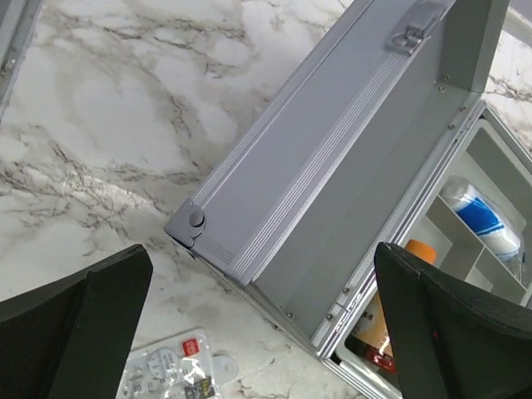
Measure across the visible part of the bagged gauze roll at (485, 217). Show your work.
Real size ~ 2.8 cm
Edge pixels: (471, 230), (496, 208)
Size in the image = sqrt((496 - 471)**2 + (230 - 208)**2) = 33 px
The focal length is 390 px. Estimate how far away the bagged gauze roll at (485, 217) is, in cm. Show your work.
Distance from the camera = focal length * real size / size in the image = 390 * 2.8 / 33 = 33.1 cm
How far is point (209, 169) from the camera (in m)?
0.35
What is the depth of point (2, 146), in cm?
29.6
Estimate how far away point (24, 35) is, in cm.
30.7
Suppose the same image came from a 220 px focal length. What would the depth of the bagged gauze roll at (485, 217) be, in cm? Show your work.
Distance from the camera = focal length * real size / size in the image = 220 * 2.8 / 33 = 18.7 cm
